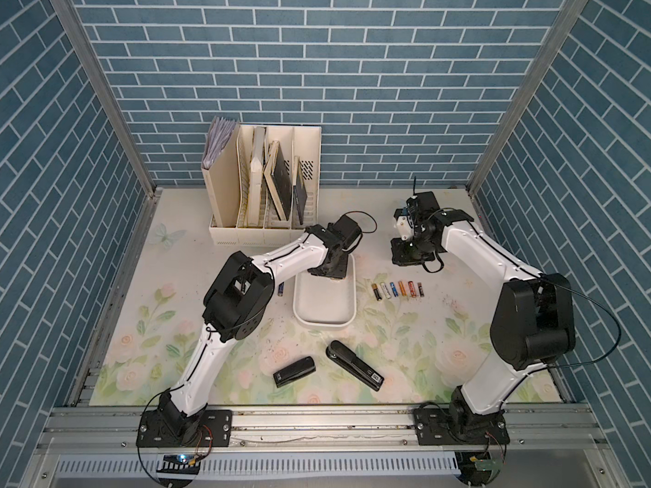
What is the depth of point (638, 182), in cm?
66.7
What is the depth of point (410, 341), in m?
0.88
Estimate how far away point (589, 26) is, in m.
0.78
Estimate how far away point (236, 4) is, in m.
0.81
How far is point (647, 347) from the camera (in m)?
0.65
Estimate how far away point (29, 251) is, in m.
0.71
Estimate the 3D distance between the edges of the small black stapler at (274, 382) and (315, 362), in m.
0.11
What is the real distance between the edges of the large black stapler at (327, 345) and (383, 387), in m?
0.16
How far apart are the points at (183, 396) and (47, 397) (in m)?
0.38
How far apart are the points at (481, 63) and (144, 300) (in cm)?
114.0
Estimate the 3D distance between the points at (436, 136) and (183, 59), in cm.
80.3
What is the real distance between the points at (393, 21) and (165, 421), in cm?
102.3
